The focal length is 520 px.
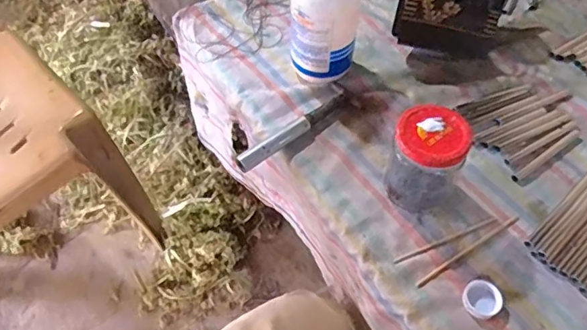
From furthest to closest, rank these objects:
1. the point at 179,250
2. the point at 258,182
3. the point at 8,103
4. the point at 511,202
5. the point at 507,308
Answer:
the point at 179,250
the point at 8,103
the point at 258,182
the point at 511,202
the point at 507,308

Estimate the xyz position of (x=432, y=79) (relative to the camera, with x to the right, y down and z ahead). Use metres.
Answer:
(0.163, -0.100, 0.610)

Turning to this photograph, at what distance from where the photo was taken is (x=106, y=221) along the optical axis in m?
1.109

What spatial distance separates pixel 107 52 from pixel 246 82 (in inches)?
24.94

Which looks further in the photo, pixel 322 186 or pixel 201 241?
pixel 201 241

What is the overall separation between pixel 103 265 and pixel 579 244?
2.835 feet

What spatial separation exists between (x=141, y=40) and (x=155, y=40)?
0.038m

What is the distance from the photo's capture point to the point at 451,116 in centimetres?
46.9

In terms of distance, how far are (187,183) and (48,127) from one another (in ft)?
1.109

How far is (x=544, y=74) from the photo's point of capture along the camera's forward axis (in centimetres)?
60.5

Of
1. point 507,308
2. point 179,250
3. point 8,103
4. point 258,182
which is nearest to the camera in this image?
point 507,308

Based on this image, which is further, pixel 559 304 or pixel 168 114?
pixel 168 114

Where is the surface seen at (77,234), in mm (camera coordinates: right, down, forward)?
(-450, 144, 1100)

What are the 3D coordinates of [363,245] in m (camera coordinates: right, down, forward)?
(0.065, 0.075, 0.494)

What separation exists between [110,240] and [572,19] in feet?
2.990

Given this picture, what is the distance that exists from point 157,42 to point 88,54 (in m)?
0.151

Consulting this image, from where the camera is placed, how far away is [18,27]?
132.8cm

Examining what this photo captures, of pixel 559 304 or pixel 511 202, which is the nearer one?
pixel 559 304

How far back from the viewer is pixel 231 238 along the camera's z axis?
104.5 cm

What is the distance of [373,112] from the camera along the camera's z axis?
0.582 m

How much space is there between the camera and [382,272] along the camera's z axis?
0.477 metres

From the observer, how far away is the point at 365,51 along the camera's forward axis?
0.635 metres

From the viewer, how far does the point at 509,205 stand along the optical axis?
51.4 cm
